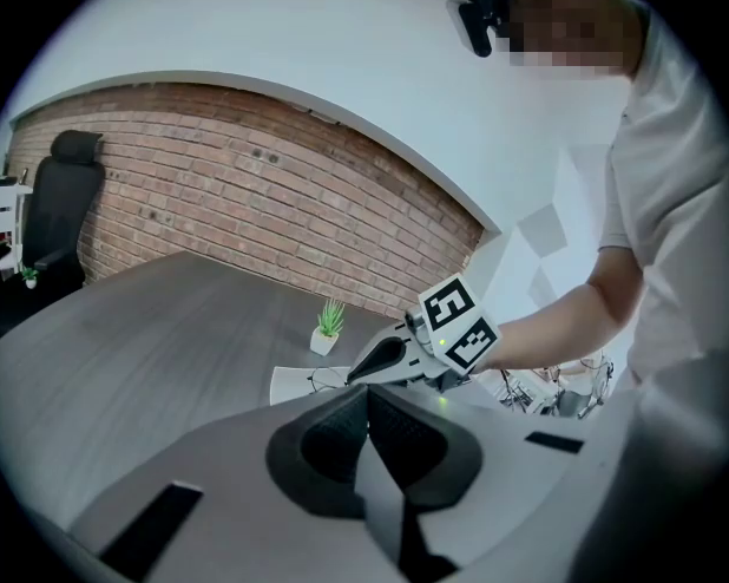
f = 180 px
I'd like to know how much farther point (278, 203) is than point (235, 346) from where the camera is.
Answer: Approximately 32.2 centimeters.
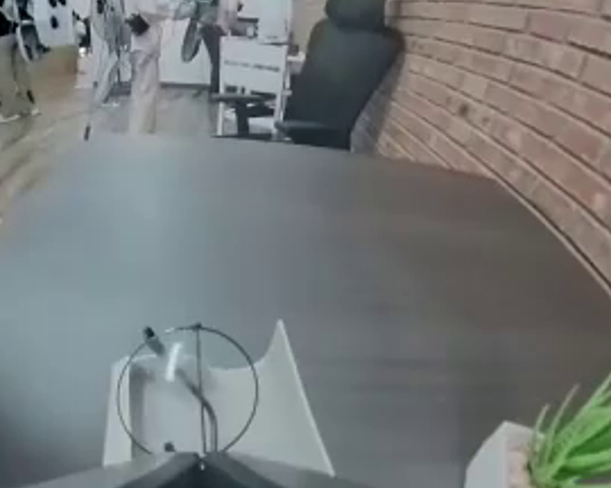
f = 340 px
I'd like to know how much farther point (349, 19) is than point (476, 480) from where the camera is.
Answer: Approximately 116.7 centimeters.
